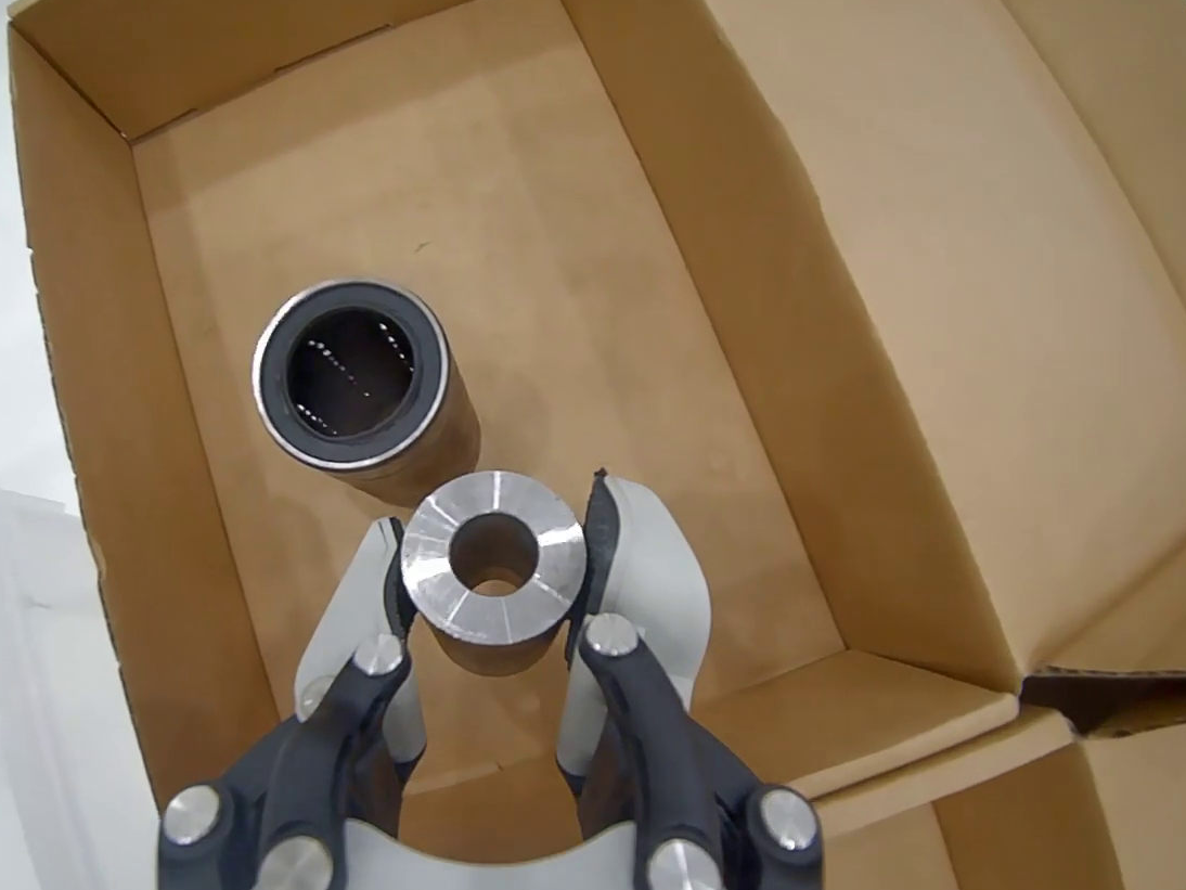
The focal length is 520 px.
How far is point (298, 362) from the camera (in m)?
0.133
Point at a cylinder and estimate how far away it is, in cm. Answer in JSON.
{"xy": [360, 392], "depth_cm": 15.2}
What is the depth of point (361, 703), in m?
0.080
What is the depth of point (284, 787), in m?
0.067
